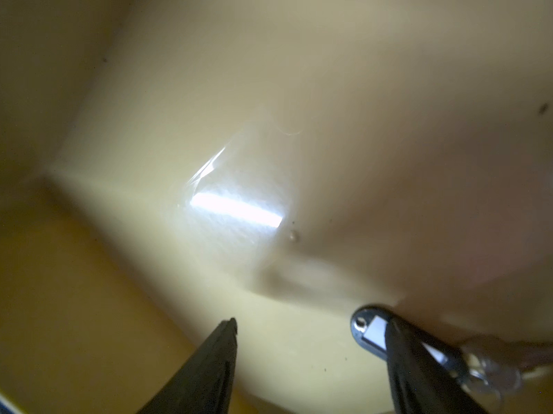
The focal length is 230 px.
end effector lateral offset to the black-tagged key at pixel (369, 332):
Right by 0.026 meters.
